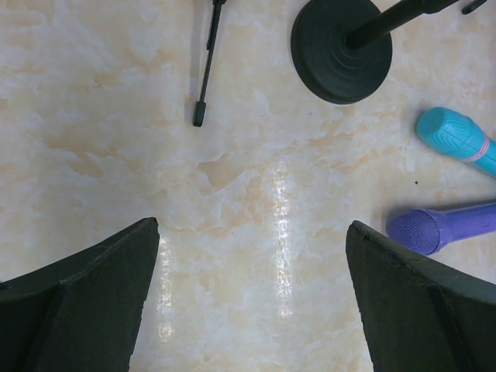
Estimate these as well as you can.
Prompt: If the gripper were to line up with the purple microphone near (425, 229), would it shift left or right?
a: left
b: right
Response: b

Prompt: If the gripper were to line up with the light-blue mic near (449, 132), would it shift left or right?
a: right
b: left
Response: a

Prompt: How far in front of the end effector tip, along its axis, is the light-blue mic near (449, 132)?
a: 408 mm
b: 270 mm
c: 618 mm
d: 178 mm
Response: d

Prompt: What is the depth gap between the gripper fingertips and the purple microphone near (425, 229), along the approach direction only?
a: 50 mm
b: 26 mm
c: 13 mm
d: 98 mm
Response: d

